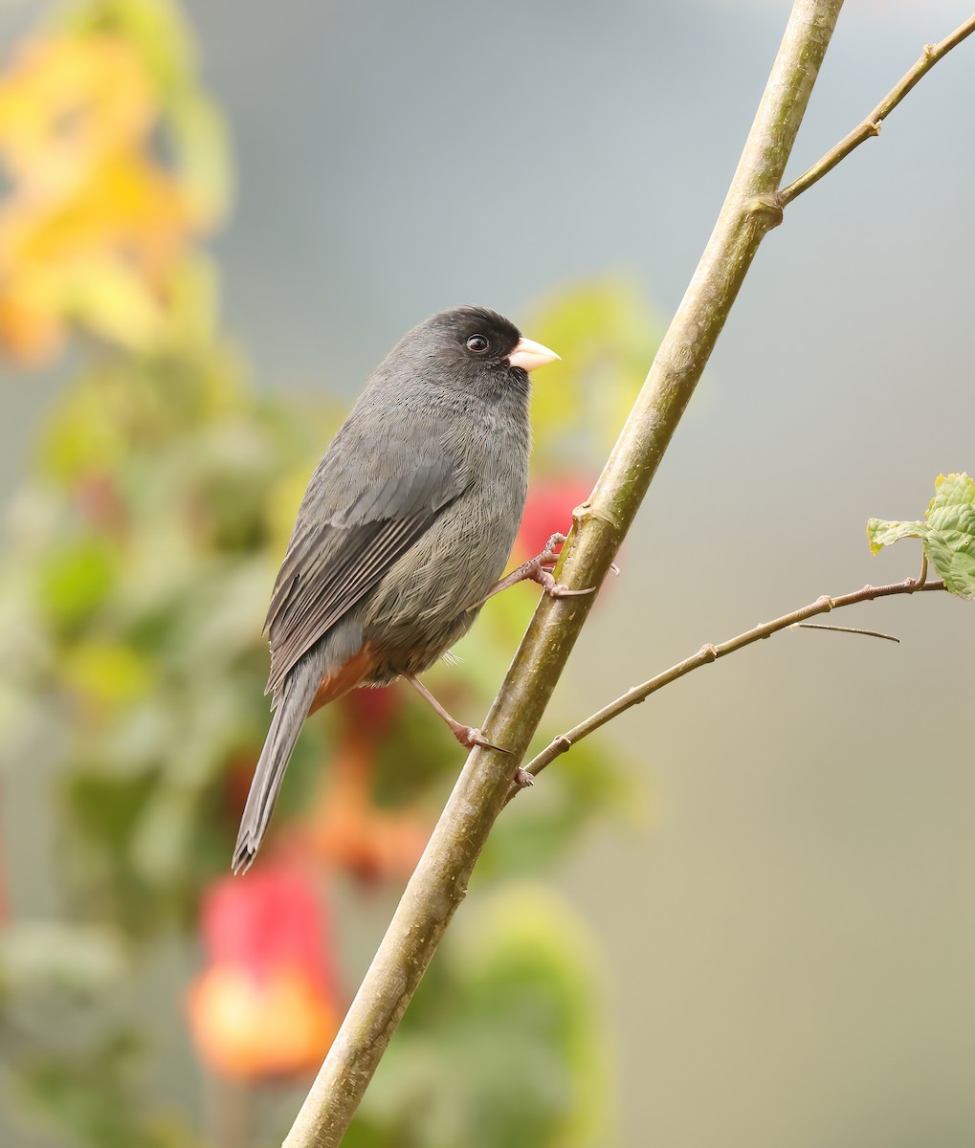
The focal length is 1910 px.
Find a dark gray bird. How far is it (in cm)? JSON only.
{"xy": [399, 532], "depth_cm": 38.8}
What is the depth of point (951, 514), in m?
0.303
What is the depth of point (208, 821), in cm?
54.7
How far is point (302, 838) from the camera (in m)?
0.558
